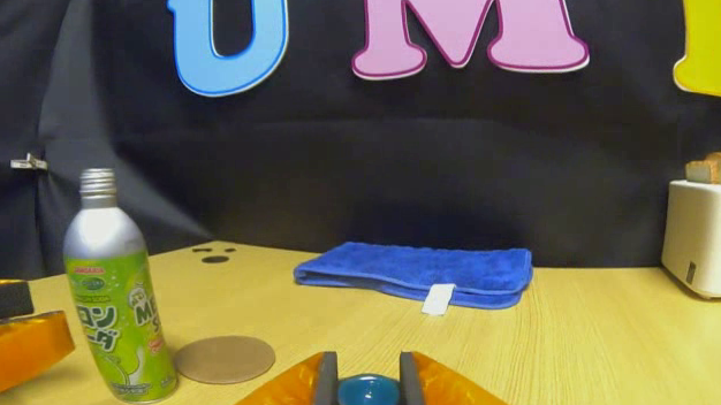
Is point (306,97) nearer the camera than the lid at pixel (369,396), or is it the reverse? lid at pixel (369,396)
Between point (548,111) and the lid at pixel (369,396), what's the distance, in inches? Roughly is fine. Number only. 21
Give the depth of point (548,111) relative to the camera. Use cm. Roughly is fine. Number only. 50
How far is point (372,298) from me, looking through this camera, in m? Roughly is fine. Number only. 0.50
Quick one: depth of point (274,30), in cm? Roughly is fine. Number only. 64
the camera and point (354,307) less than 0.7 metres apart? yes
